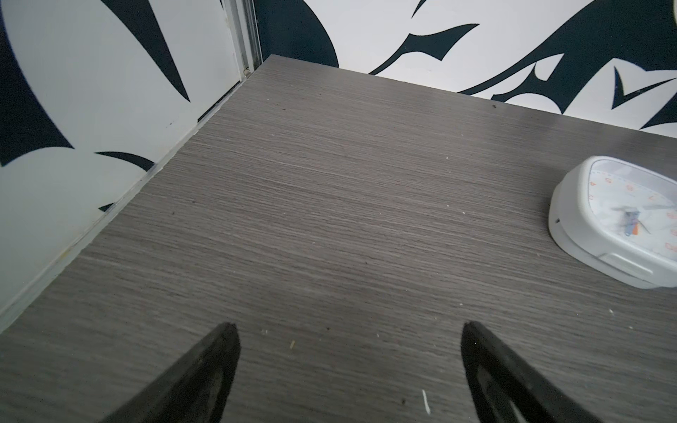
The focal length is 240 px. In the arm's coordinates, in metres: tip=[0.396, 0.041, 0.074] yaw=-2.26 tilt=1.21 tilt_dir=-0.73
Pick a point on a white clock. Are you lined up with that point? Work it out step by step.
White clock: at (612, 221)
Spot straight below the gripper: (334, 370)
Gap right in the picture: about 0.217 m
Gap up in the picture: about 0.088 m
Picture right, in the arm's axes = (cos(yaw), sin(yaw)) = (cos(-2.26), sin(-2.26)) = (-0.636, -0.772)
Picture up, in the arm's axes = (-sin(yaw), cos(yaw)) = (0.772, -0.636)
Move = gap right * picture right + gap up * picture up = 0.217 * (-0.636, -0.772) + 0.088 * (0.772, -0.636) = (-0.070, -0.223) m
New position = tip + move = (0.396, 0.041) + (-0.070, -0.223) = (0.326, -0.182) m
Distance to move = sqrt((-0.070)^2 + (-0.223)^2) = 0.234 m
Lined up (within 0.02 m)? 0.234 >= 0.02, so no
